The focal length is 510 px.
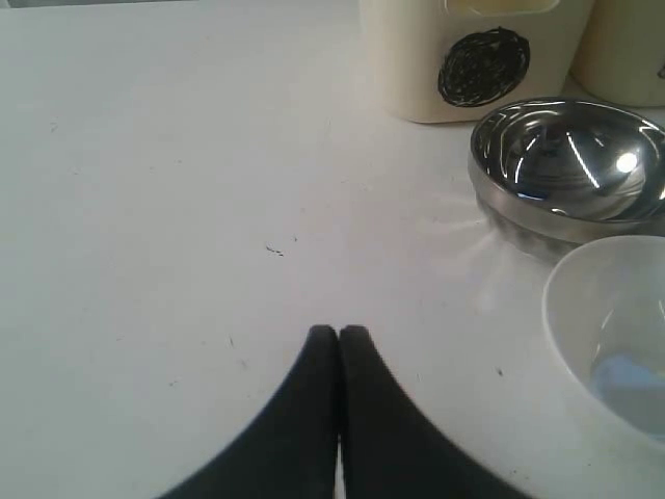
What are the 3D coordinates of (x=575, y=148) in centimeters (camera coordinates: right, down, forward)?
(14.8, -4.8, 31.3)

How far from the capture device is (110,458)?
8.26 inches

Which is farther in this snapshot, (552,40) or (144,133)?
(144,133)

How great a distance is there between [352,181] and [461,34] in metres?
0.117

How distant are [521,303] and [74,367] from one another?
0.731 ft

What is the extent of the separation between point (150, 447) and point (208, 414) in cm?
2.6

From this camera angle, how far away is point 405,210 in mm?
327

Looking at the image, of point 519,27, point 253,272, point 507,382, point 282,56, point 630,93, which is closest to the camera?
point 507,382

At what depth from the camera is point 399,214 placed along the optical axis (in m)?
0.324

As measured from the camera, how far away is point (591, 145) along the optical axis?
0.311m

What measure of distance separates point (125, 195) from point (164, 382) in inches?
5.98

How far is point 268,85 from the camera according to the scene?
46.3 cm

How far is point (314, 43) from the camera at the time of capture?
534 millimetres

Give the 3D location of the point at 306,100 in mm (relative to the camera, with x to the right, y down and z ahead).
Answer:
(-21, -109, 441)

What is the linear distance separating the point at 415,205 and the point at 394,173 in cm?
3.8

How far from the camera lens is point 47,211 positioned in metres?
0.329

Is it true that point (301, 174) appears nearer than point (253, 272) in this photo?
No

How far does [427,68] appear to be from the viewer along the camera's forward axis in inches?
13.89

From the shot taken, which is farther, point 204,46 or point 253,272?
point 204,46

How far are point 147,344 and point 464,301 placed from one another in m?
0.163

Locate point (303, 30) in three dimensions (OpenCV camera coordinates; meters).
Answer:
(-0.029, -0.215, 0.564)

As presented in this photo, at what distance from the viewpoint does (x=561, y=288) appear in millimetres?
225

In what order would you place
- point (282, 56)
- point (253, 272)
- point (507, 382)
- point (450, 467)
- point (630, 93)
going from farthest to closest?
point (282, 56) > point (630, 93) > point (253, 272) > point (507, 382) > point (450, 467)
